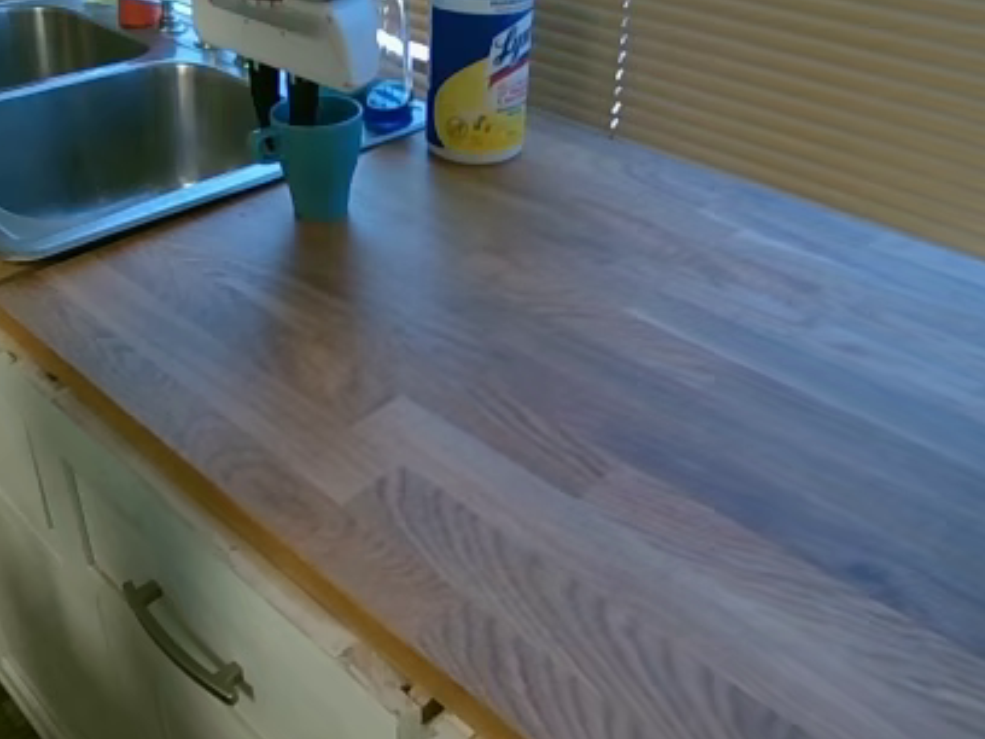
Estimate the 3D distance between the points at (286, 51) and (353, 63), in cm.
7.7
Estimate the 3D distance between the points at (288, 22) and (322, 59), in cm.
4.6
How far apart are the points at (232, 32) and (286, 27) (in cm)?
7.2
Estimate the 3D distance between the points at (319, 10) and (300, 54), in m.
0.058
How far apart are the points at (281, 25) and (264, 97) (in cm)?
8.6
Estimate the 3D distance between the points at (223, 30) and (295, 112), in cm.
9.9
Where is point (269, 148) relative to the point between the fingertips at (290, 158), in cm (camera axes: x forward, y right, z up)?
-0.3, -2.0, 0.9
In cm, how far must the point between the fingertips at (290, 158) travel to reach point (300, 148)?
3.5
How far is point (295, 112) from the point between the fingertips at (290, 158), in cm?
6.2
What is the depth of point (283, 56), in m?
0.808
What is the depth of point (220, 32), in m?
0.850
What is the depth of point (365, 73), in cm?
77.3
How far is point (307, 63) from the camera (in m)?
0.792
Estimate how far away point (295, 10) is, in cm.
77.3
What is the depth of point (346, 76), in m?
0.765
